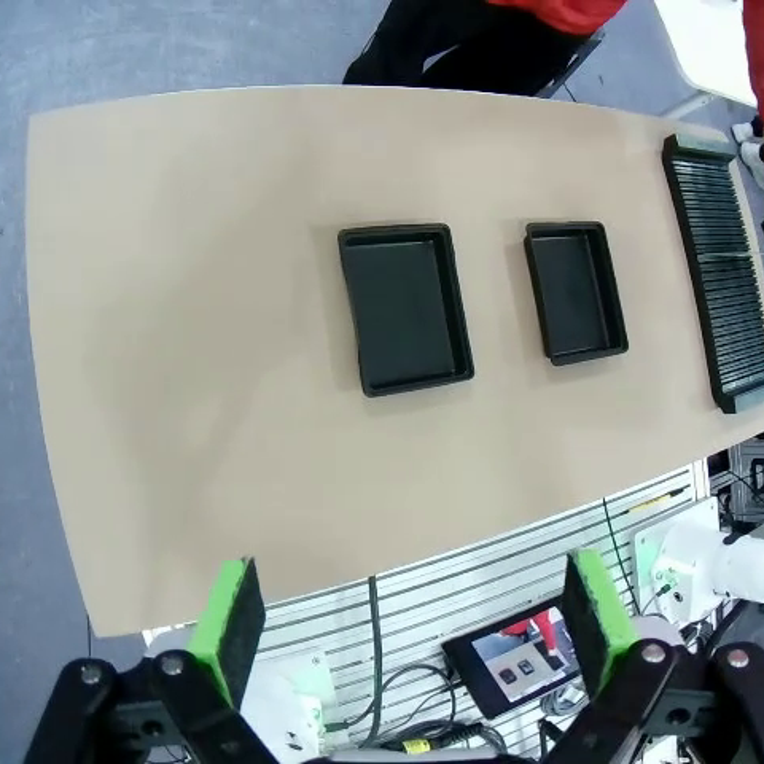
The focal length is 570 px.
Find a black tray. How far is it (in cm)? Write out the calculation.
Location: (400, 271)
Edges: (392, 227), (419, 387)
Span in pixels = sqrt((419 - 392)^2 + (387 - 227)^2) = 162 px
True span: about 18.8 cm
Depth = focal length * true span / span in pixels = 570 * 18.8 / 162 = 66.1 cm
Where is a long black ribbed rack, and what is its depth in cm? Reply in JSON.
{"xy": [736, 338], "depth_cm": 88.6}
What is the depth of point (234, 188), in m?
0.60
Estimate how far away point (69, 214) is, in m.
0.52
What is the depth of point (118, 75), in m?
1.30
